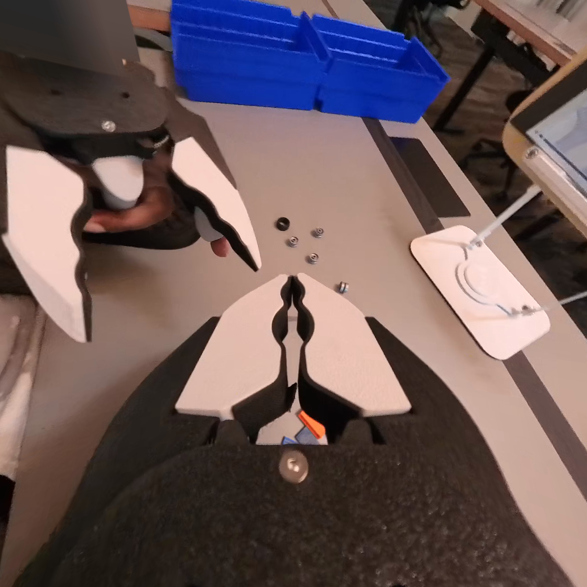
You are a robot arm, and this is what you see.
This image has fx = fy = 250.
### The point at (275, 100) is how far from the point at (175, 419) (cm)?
64.8

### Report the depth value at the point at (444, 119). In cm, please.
209.7

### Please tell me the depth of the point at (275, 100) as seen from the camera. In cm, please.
53.0

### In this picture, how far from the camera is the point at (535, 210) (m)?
1.884

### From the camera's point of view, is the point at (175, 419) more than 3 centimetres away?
Yes.

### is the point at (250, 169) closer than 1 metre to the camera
Yes.

